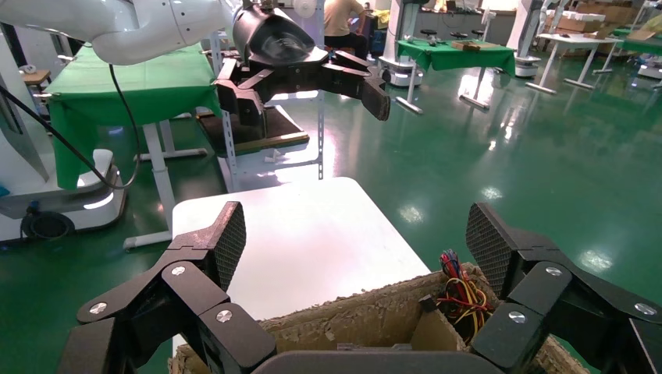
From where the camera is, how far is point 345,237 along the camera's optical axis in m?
0.90

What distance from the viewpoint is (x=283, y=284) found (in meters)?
0.76

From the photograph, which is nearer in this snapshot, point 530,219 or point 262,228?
point 262,228

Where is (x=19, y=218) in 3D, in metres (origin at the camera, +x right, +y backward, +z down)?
(-1.520, -1.635, 0.135)

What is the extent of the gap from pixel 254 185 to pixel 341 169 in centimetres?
79.9

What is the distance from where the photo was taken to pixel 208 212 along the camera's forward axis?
964 mm

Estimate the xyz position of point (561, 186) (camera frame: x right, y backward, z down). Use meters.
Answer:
(1.549, -2.292, -0.029)

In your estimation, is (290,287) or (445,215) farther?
(445,215)

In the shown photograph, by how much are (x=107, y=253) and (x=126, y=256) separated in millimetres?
106

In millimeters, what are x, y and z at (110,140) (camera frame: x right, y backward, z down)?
(-1722, -2609, -389)

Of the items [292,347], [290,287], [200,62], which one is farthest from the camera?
[200,62]

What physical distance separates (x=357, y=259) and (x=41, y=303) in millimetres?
1413

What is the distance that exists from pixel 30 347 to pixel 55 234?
611mm

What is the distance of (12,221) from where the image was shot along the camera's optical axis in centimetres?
163.0

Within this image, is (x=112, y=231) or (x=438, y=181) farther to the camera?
(x=438, y=181)

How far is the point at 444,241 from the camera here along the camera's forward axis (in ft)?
5.96

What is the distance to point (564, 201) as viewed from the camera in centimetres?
215.6

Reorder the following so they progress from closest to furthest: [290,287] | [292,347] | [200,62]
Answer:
1. [292,347]
2. [290,287]
3. [200,62]

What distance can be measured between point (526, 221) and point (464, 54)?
5.475ft

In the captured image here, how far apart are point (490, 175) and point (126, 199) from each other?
2.37 meters

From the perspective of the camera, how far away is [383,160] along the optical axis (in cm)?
253.6

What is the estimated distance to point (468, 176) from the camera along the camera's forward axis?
2384 millimetres

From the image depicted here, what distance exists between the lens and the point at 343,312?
40.5 centimetres
